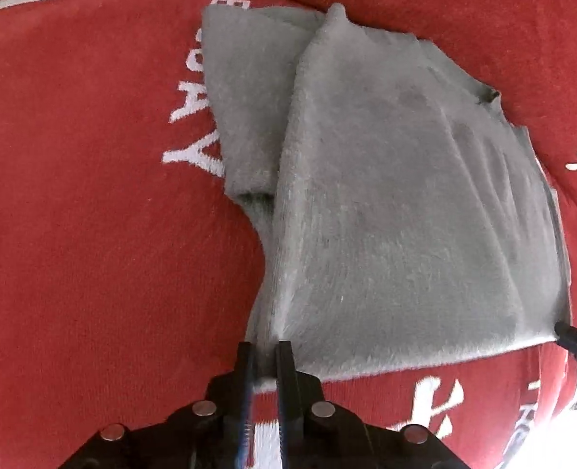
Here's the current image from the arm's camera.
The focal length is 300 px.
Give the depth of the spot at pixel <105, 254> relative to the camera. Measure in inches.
4.4
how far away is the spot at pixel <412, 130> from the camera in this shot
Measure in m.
0.179
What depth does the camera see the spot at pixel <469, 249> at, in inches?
6.7
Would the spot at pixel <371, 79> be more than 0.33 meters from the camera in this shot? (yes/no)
No
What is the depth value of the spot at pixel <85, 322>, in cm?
10.2
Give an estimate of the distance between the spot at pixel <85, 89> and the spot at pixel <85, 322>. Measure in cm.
12.7
